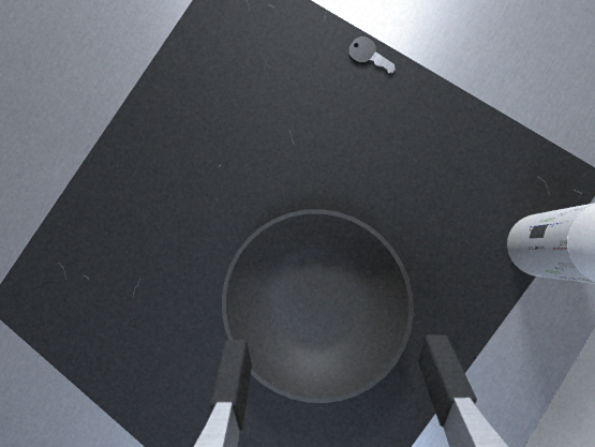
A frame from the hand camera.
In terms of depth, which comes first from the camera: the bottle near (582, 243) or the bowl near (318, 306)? Closer: the bottle
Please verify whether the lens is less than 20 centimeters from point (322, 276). No.
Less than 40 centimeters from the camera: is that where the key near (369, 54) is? Yes.
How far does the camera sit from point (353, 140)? Roughly 25.5 centimeters.
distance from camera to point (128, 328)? Its depth is about 26.5 centimeters.
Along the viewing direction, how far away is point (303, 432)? Somewhere near 24.0 centimeters.
